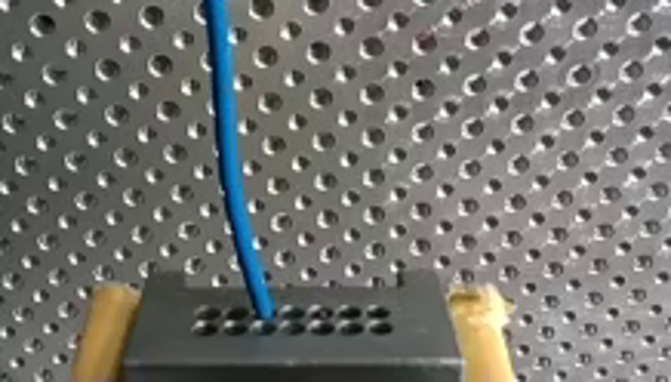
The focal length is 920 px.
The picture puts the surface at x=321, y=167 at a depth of 378 mm.
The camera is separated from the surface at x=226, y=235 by 395 mm.
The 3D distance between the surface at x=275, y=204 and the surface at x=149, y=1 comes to 103 mm.
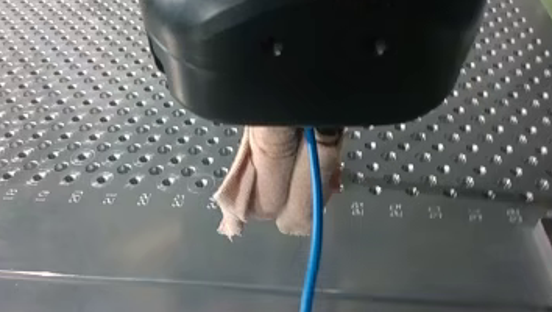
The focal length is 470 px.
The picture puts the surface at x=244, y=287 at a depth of 219 mm.
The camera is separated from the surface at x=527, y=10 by 442 mm.
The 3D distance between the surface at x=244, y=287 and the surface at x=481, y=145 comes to 176 mm.
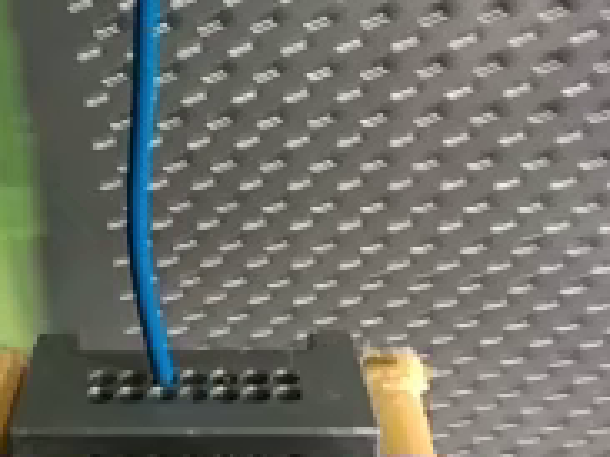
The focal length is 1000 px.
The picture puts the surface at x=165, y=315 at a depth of 453 mm.
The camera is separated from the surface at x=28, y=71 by 382 mm.
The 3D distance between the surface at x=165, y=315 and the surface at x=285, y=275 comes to 61 mm.
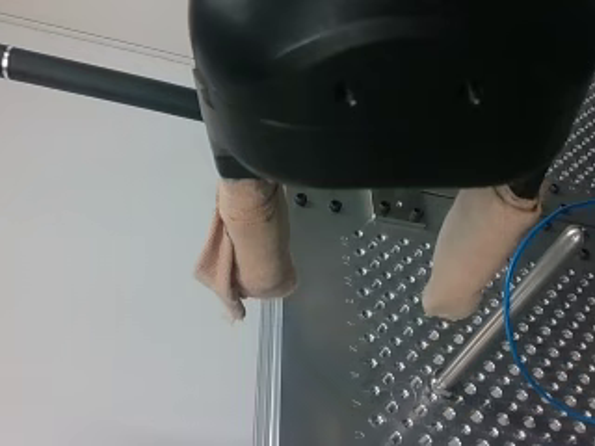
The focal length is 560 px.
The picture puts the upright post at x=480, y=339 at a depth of 326 mm.
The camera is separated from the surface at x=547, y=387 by 393 mm.
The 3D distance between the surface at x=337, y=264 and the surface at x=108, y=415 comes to 186 mm.
